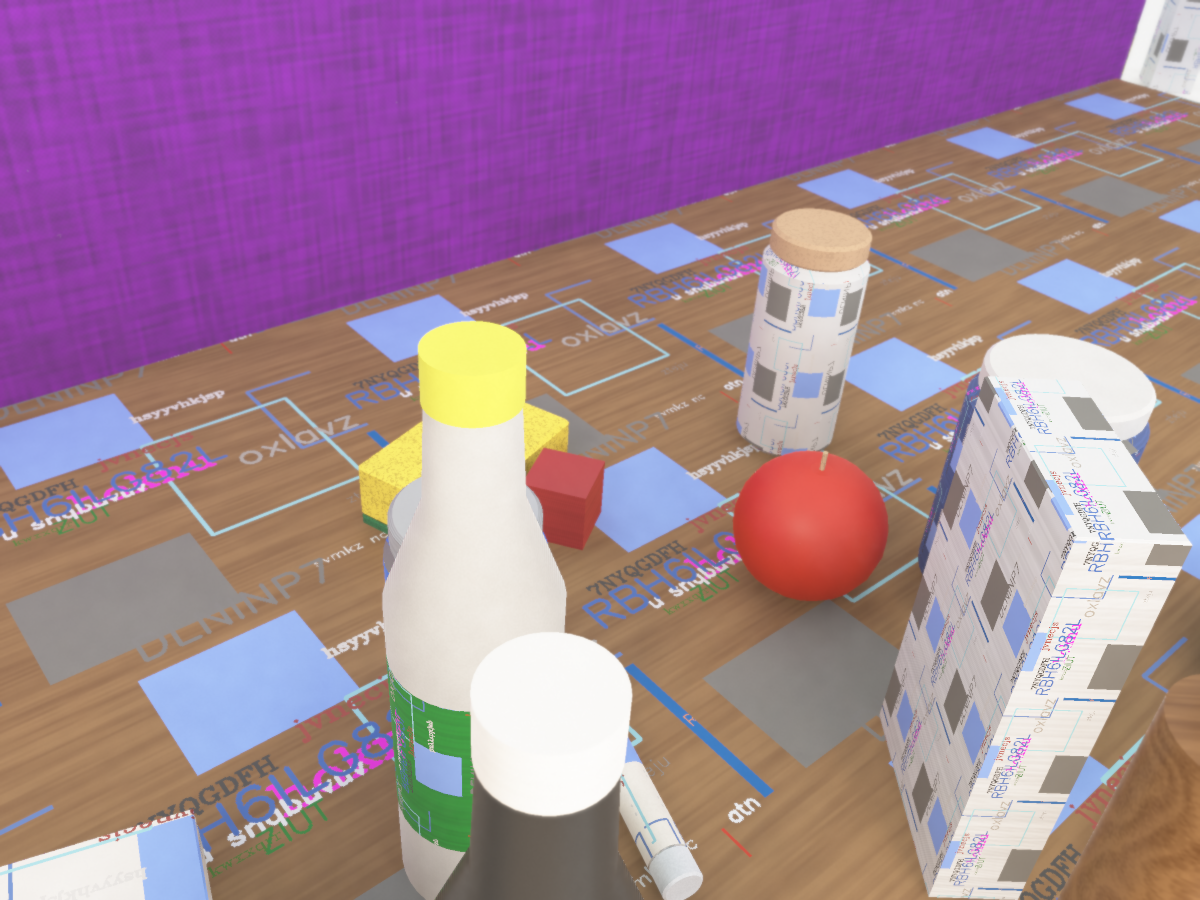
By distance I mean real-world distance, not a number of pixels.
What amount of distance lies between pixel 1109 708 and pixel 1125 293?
61.9 cm

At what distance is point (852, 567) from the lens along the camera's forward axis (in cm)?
52.6

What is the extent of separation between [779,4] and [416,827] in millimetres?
782

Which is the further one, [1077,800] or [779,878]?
[1077,800]

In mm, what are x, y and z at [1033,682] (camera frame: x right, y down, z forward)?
(142, 76, 356)

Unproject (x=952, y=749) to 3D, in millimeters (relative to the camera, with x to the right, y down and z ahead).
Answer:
(133, 113, 410)

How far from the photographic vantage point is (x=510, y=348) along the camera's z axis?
30.2cm

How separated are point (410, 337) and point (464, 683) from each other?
0.46m

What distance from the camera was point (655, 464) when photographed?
0.65 metres

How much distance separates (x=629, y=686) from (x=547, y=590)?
0.14m

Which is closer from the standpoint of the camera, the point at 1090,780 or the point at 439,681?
the point at 439,681

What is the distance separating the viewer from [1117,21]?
4.370 feet

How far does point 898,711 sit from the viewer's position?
47.5cm

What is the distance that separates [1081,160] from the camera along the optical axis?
3.737ft

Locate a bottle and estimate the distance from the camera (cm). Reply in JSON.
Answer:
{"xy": [460, 582], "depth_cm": 32.4}

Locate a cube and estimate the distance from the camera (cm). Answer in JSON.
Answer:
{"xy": [567, 495], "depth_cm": 56.8}

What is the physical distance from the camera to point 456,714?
1.133 feet

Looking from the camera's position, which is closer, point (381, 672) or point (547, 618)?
point (547, 618)

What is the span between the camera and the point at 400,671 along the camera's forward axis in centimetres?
34.8
